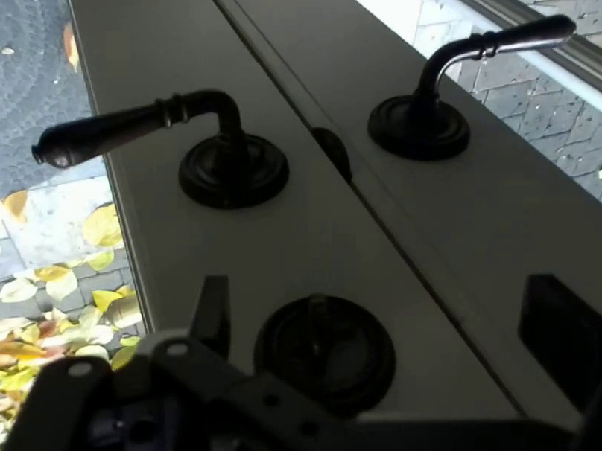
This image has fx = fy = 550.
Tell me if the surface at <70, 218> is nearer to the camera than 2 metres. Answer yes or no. yes
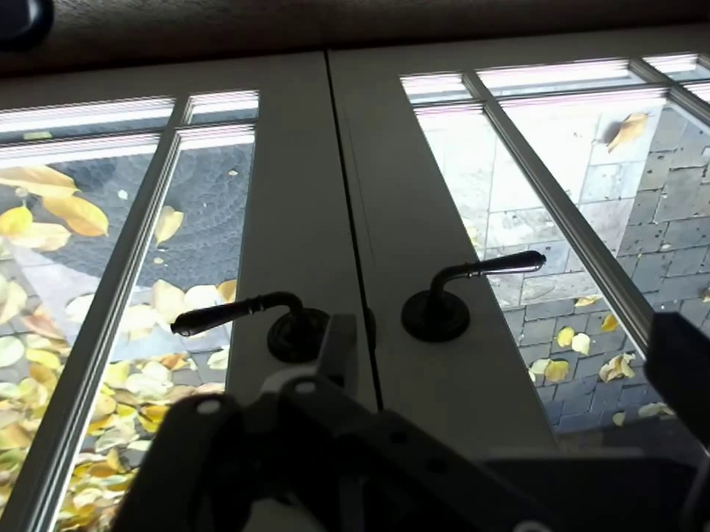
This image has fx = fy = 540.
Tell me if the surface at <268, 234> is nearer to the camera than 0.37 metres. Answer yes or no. no
